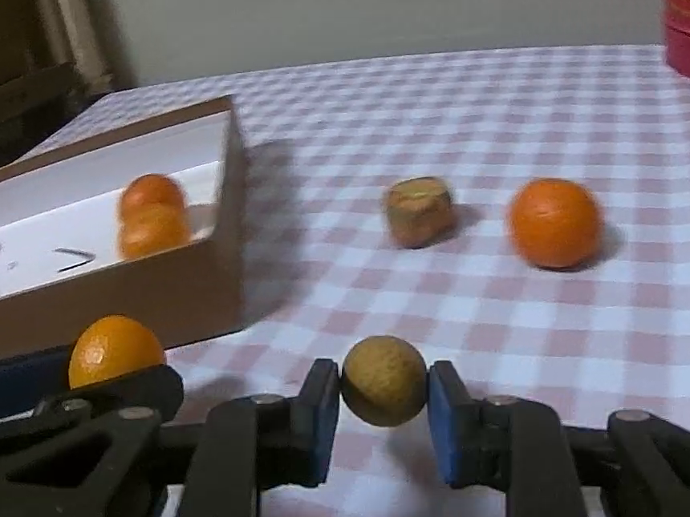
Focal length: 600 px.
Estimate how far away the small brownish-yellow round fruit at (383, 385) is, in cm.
14.7
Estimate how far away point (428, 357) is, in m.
0.212
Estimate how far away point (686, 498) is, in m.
0.061
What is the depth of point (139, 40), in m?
0.740
